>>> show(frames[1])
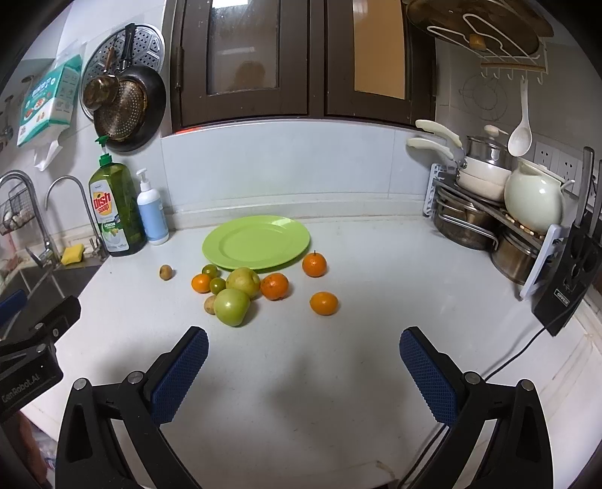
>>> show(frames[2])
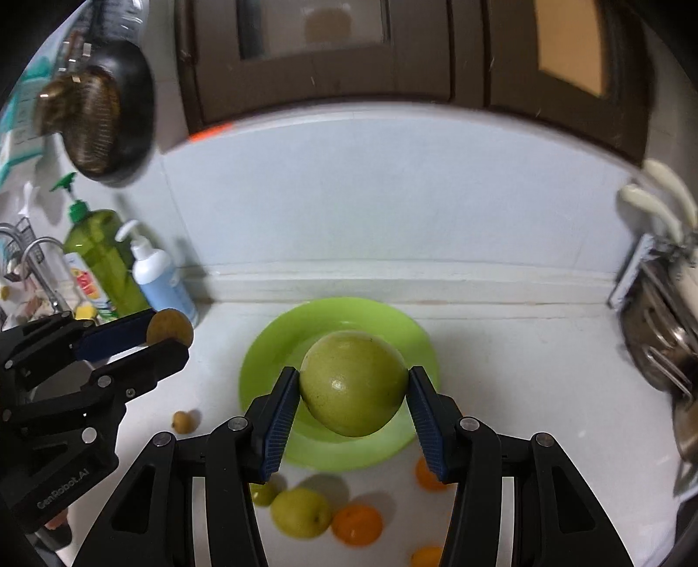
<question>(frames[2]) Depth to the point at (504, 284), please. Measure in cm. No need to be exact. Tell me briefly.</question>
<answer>That's 34 cm.</answer>
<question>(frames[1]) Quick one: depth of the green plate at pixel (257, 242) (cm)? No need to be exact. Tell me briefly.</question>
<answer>The green plate at pixel (257, 242) sits about 49 cm away.</answer>
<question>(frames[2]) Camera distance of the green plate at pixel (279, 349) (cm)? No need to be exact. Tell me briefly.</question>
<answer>I'd say 32 cm.</answer>
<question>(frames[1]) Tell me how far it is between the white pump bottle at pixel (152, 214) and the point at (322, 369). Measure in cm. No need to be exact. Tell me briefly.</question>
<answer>48 cm or so.</answer>
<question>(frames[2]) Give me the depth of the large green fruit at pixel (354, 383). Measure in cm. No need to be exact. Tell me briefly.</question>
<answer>I'd say 10 cm.</answer>
